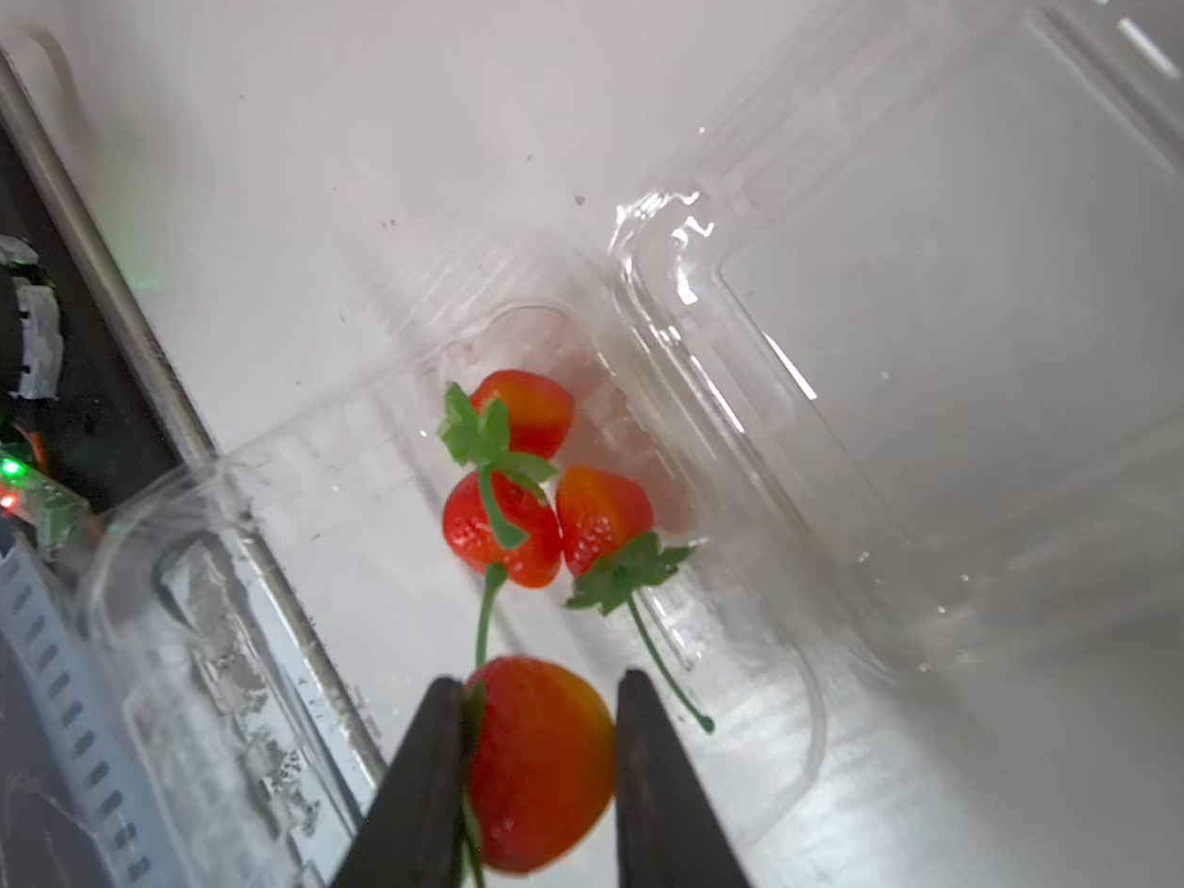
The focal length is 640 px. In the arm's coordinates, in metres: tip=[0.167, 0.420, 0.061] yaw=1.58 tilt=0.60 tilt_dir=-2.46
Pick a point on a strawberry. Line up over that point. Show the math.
Strawberry: at (538, 768)
Spot straight below the gripper: (518, 720)
Offset right in the image ≈ 0.007 m
Offset up in the image ≈ 0.002 m
Image right, in the arm's axes = (cos(yaw), sin(yaw)) = (cos(1.58), sin(1.58)) = (-0.009, 1.000)
Image up, in the arm's axes = (-sin(yaw), cos(yaw)) = (-1.000, -0.009)
Move = offset right · image right + offset up · image up = 0.007 · (-0.009, 1.000) + 0.002 · (-1.000, -0.009) = (-0.002, 0.007) m
Target = tip + move = (0.167, 0.420) + (-0.002, 0.007) = (0.165, 0.427) m
Length of the move = √((-0.002)² + 0.007²) = 0.007 m
Lined up already (within 0.02 m)? 0.007 < 0.02, so yes
